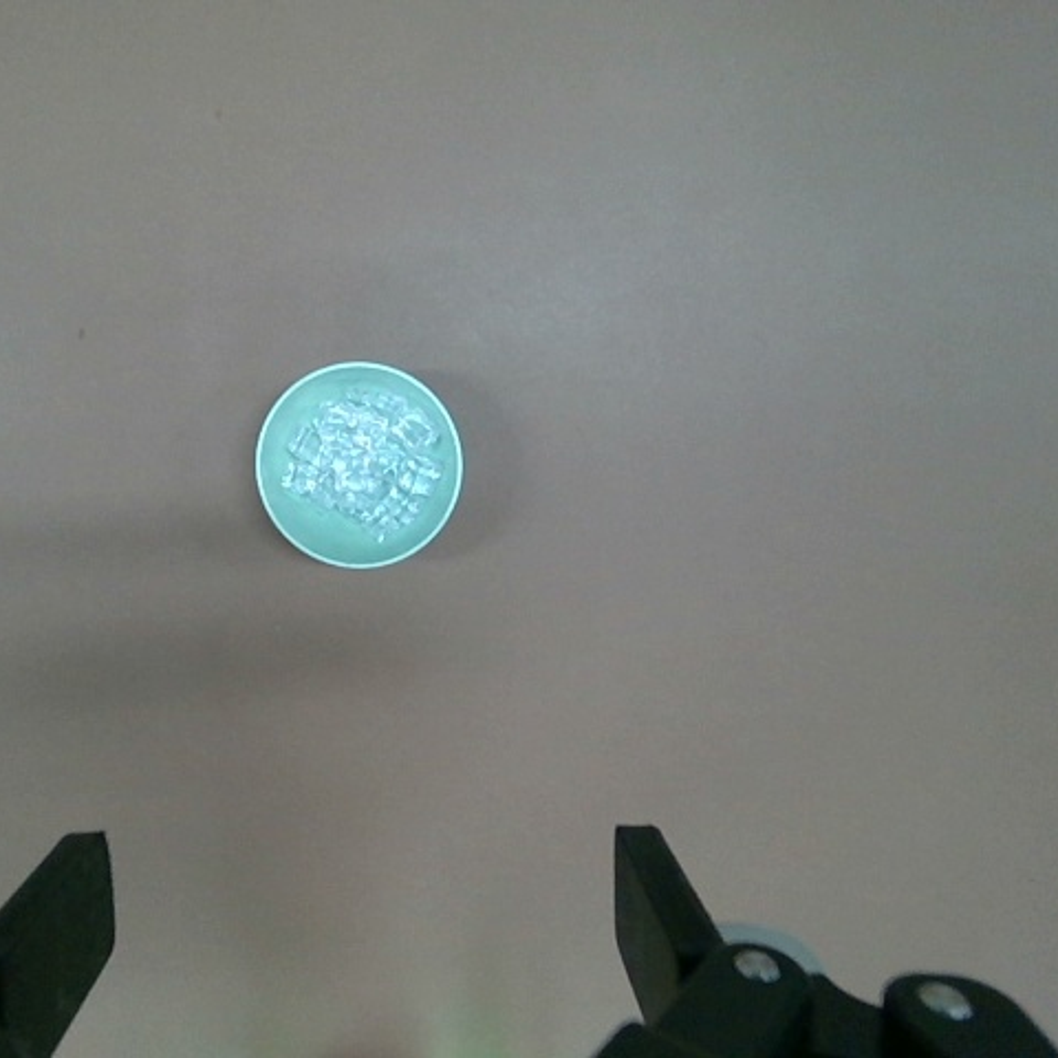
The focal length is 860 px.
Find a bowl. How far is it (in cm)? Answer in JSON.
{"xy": [278, 492], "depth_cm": 57.9}
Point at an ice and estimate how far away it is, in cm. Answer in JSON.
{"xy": [364, 461], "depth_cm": 58.3}
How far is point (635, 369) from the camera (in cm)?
59.7
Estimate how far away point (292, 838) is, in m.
0.659
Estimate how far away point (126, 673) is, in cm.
63.6
